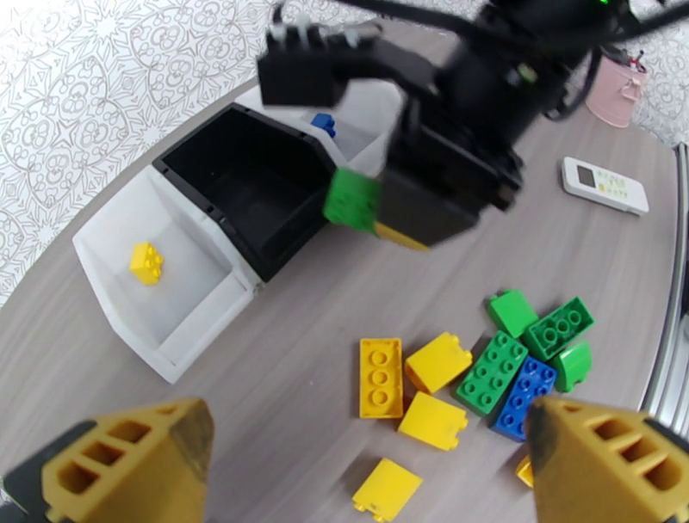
**Question:** Scanning the photo bottom row first and moving up, which gets encountered earlier, the small yellow lego near (386, 491) or the blue brick near (534, 382)?
a. the small yellow lego
b. the blue brick
**Answer:** a. the small yellow lego

**Question:** Would a small move of the gripper to the camera's left take it farther from the blue brick near (534, 382)?
a. yes
b. no
**Answer:** a. yes

**Question:** Suppose the picture is rotated 270 degrees clockwise. Is the blue brick near (534, 382) then in the top or bottom half?
a. bottom
b. top
**Answer:** b. top

